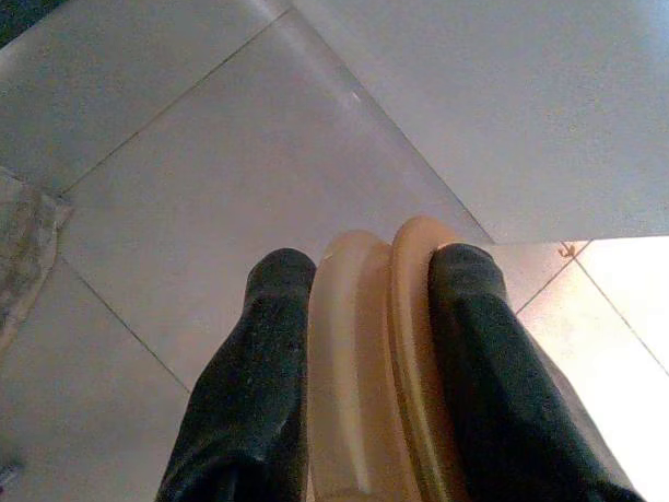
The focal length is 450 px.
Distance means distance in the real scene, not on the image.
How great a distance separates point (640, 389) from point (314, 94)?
0.714m

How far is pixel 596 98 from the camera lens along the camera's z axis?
0.343m

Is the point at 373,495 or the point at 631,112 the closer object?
the point at 373,495

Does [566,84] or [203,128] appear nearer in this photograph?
[566,84]

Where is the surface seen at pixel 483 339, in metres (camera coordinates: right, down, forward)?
(0.021, 0.013, 0.064)

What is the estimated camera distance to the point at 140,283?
0.648 meters

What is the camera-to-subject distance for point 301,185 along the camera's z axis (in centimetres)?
66.7

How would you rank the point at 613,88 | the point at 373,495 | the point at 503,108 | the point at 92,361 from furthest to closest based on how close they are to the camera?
the point at 92,361
the point at 503,108
the point at 613,88
the point at 373,495

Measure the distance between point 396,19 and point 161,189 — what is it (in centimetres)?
39.8

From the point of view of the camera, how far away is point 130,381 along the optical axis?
0.647 metres

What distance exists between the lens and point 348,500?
0.061 metres

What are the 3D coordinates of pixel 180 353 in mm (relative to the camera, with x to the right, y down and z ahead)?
(-225, 150, 653)

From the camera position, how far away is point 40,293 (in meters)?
0.634

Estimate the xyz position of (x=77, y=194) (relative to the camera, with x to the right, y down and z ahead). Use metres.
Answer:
(-0.371, -0.082, 0.642)

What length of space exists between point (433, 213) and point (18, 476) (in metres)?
0.708

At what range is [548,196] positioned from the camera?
493mm

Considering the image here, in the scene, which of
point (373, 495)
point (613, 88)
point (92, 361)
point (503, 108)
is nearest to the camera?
point (373, 495)

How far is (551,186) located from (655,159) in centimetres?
13.4

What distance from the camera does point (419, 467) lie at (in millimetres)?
62

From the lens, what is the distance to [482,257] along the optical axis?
3.46 inches

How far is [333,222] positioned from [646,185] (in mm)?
398

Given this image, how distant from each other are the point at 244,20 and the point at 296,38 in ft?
0.272

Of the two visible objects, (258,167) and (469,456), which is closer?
(469,456)
